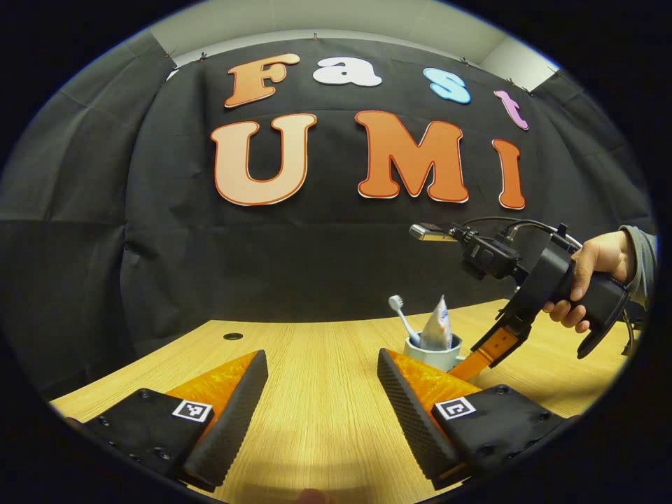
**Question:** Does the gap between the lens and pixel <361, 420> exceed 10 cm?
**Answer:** yes

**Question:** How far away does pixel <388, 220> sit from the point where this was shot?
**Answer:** 66.6 cm

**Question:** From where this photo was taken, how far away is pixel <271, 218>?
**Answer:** 63.9 cm

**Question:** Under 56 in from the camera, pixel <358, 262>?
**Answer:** yes

